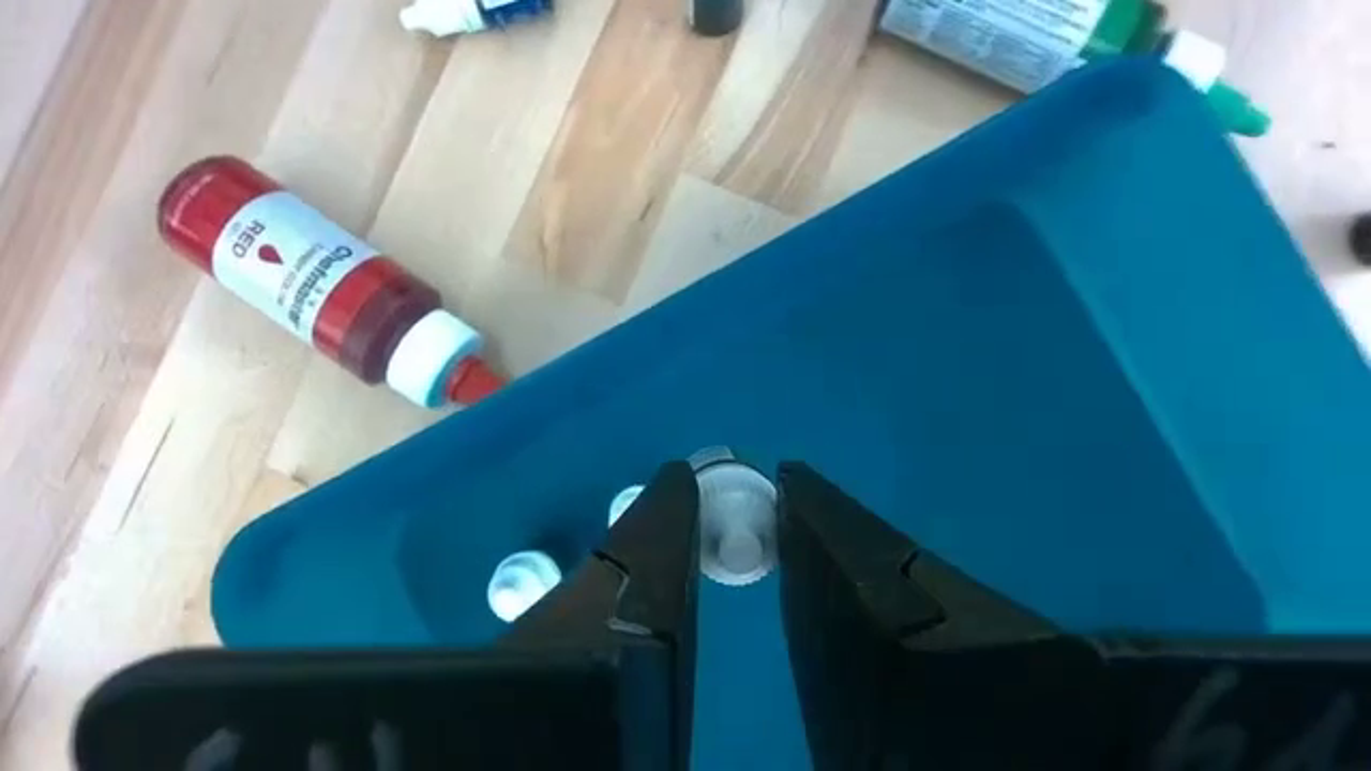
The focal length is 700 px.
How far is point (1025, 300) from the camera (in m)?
0.219
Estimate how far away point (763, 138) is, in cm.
22.7
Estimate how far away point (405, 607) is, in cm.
21.6
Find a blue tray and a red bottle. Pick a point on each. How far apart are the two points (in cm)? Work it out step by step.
Blue tray: at (1029, 322), depth ~ 21.9 cm
Red bottle: at (322, 279), depth ~ 19.3 cm
Offset in the image plane ~ 20.9 cm
Depth offset = 21.9 - 19.3 = 2.6 cm
Straight-line distance = sqrt(offset in the image plane**2 + depth offset**2) = sqrt(20.9**2 + 2.6**2) = 21.1 cm
